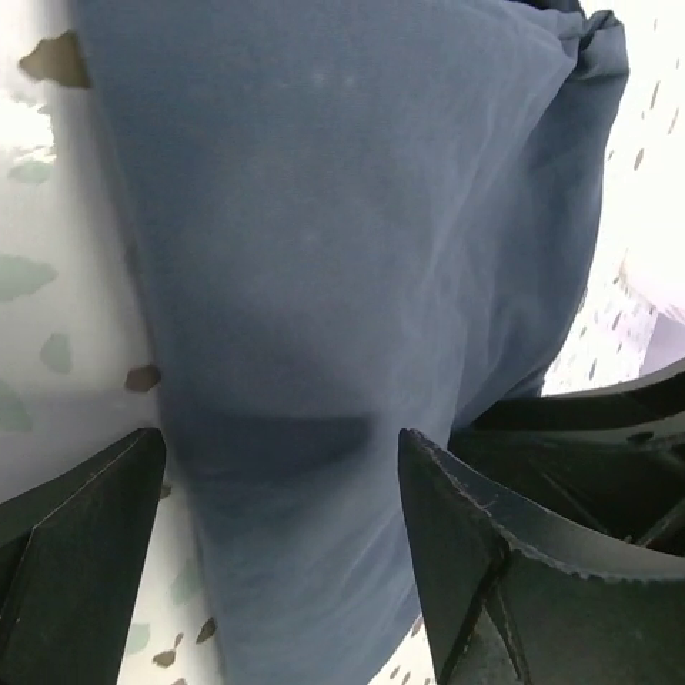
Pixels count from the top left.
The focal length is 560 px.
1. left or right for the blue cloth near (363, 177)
Right
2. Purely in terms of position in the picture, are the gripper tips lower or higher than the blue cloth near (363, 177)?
Lower
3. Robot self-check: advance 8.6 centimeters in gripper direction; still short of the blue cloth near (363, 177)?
Nope
